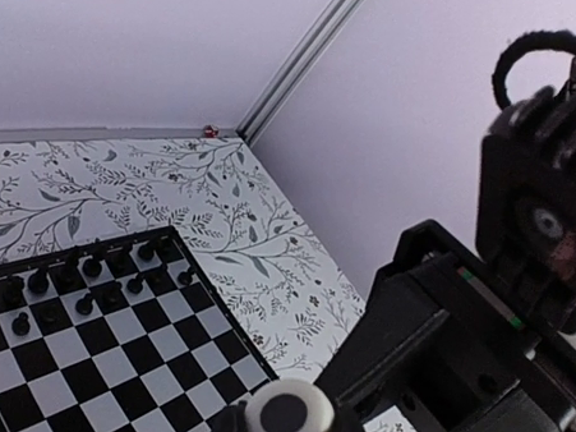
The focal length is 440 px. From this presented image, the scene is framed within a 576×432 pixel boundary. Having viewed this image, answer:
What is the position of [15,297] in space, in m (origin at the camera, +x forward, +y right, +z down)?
(0.316, -0.229, 0.070)

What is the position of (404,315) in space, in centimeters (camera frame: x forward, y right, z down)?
(12.2, 3.4, 2.9)

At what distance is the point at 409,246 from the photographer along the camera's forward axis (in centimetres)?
14.9

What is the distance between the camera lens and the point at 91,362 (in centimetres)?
32.9

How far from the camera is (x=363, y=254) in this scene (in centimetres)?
70.8

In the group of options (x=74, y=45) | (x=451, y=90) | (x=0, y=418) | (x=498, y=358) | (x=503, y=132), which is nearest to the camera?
(x=503, y=132)

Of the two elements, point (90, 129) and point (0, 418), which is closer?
point (0, 418)

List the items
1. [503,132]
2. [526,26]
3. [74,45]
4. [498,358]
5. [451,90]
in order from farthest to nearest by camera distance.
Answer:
[451,90] → [526,26] → [74,45] → [498,358] → [503,132]

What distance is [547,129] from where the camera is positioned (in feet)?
0.198

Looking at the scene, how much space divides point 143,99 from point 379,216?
40.2cm

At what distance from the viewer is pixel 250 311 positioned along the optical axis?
0.505 meters

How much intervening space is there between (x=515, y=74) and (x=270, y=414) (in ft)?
1.951

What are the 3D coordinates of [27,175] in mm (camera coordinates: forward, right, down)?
(425, -290, -43)

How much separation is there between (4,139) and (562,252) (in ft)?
1.756

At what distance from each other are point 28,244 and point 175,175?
245mm

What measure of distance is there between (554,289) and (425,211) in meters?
0.577

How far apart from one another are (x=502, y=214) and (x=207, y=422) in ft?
1.150

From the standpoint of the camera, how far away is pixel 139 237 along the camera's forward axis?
45.3 cm

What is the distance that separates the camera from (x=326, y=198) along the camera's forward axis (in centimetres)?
74.1

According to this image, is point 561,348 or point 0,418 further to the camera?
point 0,418

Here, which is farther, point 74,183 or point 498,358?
point 74,183

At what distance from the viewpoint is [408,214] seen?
25.73 inches

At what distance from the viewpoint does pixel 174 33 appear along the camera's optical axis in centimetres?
51.8
